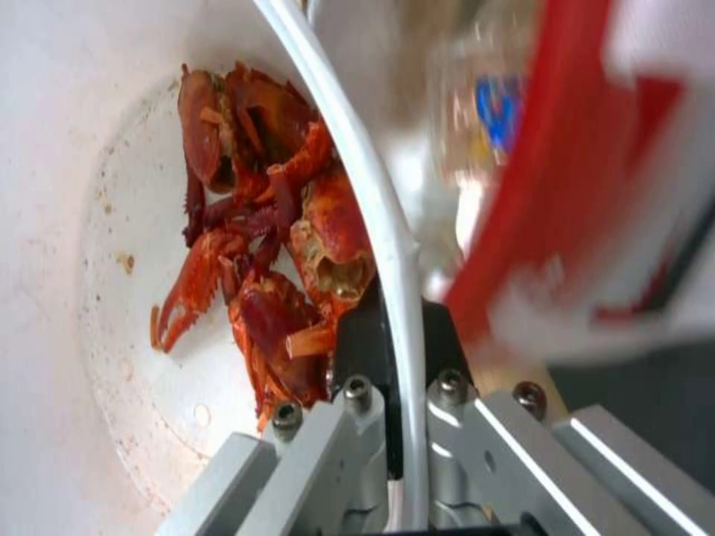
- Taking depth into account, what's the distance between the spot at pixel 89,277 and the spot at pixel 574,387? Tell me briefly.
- About 48.4 centimeters.
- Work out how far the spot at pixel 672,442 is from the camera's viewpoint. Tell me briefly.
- About 35.5 centimeters from the camera.
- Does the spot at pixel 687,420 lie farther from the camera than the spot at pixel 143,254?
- Yep.
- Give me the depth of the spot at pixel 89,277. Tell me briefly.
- Estimated at 19.0 centimeters.
